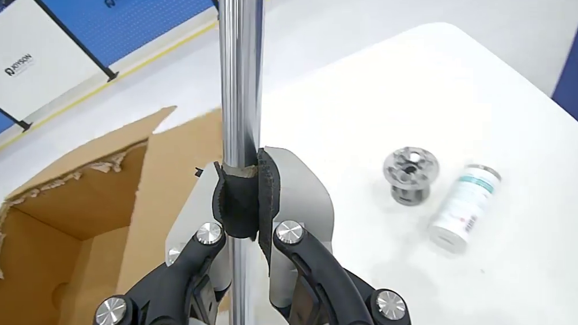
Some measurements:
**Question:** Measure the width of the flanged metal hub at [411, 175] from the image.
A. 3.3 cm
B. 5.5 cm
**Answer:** B

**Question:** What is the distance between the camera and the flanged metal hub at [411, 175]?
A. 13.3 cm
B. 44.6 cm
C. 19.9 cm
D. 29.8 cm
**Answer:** D

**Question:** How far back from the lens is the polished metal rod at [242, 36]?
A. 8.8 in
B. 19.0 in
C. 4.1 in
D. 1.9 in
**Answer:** C

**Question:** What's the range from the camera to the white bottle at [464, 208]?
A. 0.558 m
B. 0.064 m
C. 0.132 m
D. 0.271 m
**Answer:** D

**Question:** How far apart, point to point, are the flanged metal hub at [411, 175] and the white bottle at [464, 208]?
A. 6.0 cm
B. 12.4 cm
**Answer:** A

